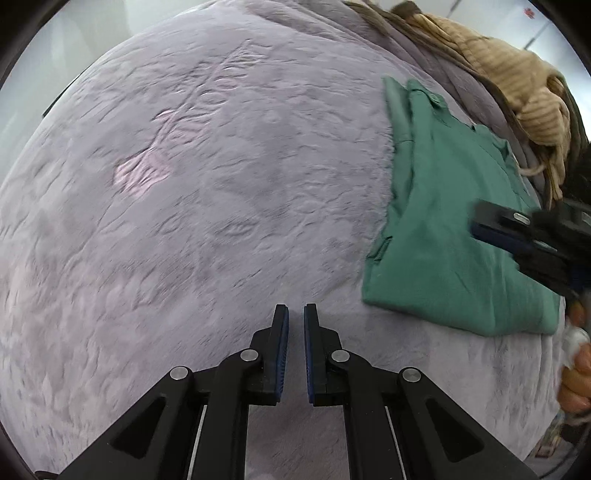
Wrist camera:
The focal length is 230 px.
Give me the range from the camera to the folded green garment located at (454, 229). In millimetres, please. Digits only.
167
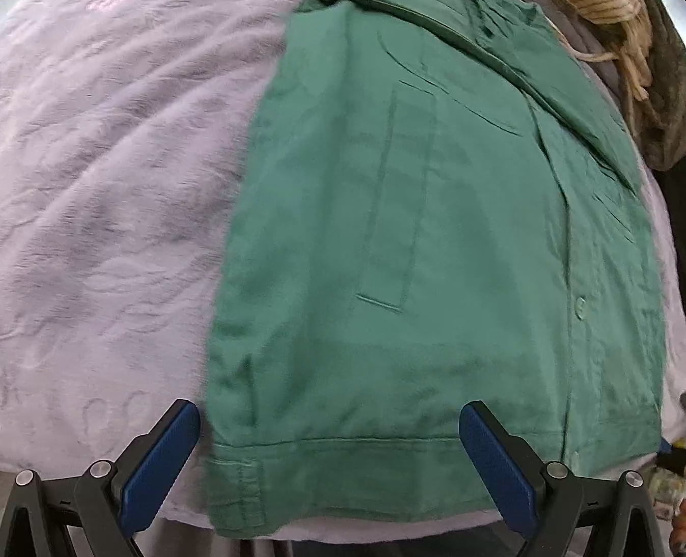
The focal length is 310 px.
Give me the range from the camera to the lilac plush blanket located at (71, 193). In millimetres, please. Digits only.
104
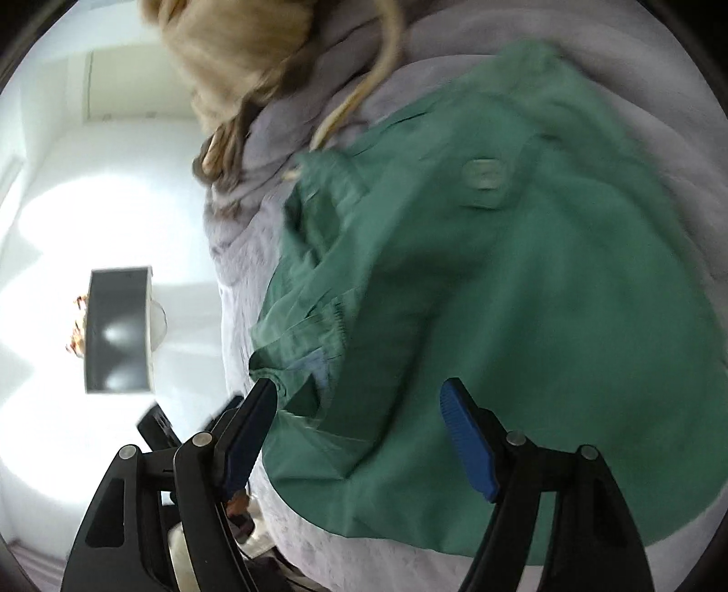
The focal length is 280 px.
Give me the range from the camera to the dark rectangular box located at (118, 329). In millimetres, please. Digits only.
1055
